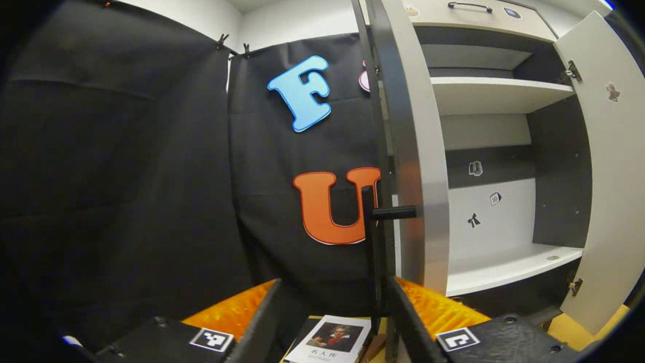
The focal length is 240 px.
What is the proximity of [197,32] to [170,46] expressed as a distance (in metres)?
0.170

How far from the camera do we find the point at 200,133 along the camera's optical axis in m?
0.690

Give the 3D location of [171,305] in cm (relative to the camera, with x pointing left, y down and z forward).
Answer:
(44.4, 40.1, 47.3)

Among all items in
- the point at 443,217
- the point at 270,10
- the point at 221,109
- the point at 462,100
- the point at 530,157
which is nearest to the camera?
the point at 443,217

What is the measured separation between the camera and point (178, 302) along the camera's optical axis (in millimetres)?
497

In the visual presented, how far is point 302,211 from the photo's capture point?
2.707ft

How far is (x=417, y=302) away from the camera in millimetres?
110

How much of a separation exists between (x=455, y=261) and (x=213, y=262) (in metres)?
0.742

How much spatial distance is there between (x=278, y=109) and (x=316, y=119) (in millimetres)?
157

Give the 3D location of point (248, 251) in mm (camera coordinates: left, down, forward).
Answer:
(297, 313, 850)

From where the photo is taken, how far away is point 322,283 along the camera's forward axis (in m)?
0.824

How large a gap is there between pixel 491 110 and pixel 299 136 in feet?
2.100

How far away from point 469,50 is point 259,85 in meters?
0.768

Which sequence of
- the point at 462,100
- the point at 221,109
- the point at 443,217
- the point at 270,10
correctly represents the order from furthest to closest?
the point at 270,10
the point at 221,109
the point at 462,100
the point at 443,217

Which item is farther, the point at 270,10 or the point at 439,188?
the point at 270,10

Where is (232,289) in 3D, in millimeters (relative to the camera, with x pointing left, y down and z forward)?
(327, 431, 700)

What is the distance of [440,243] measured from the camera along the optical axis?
0.134m

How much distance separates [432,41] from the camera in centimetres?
38.2

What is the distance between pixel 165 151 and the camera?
22.25 inches

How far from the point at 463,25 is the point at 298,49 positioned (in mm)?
725

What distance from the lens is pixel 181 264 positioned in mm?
555

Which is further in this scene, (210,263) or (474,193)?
(210,263)

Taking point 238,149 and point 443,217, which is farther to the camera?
point 238,149
